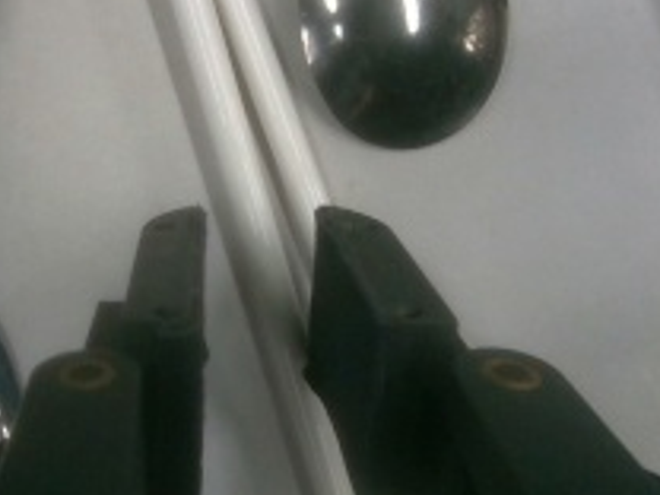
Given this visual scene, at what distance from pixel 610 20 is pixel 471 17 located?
0.034 metres

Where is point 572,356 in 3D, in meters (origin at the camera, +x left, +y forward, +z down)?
(-0.041, 0.132, 0.019)

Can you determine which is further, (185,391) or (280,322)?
(280,322)

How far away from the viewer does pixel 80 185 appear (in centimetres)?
11.2

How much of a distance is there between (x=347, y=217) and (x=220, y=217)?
0.033m

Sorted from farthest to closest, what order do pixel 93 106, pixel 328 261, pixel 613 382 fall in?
1. pixel 613 382
2. pixel 93 106
3. pixel 328 261

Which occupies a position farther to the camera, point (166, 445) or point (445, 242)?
point (445, 242)

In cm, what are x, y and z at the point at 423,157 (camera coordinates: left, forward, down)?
(-1.6, 12.8, -1.6)

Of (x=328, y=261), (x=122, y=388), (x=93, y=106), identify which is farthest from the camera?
(x=93, y=106)

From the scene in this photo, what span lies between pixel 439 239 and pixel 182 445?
69 mm

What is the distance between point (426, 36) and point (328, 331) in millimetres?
58

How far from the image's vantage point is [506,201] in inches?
5.16

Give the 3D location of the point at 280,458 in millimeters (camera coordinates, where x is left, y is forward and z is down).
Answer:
(9, 117, 35)

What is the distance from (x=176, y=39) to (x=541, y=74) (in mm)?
67

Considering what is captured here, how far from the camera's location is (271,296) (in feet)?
0.389

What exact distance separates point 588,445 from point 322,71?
0.078 m

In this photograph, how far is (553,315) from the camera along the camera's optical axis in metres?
0.132

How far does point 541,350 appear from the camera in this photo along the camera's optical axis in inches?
5.14

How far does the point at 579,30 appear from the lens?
0.452 ft

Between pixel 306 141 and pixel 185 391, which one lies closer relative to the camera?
pixel 185 391

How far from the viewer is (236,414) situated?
116 mm

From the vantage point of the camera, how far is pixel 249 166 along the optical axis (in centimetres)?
11.9

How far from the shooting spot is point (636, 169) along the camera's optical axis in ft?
0.453
